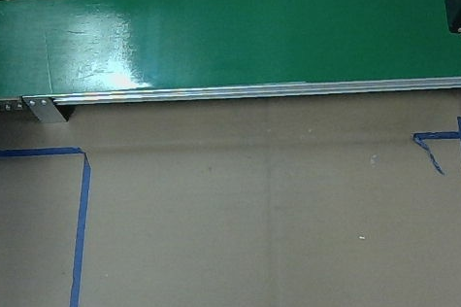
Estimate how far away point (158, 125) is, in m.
0.903
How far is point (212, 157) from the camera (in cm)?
87.6
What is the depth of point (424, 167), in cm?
86.0
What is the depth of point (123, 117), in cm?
91.0
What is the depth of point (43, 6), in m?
0.909
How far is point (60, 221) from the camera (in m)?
0.859
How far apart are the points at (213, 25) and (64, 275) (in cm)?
36.5
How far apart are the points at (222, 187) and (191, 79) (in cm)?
14.2
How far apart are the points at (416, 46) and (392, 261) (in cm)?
27.2
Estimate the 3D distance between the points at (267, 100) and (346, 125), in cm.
11.1
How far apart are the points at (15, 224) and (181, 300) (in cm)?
23.9
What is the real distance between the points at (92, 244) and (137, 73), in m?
0.221
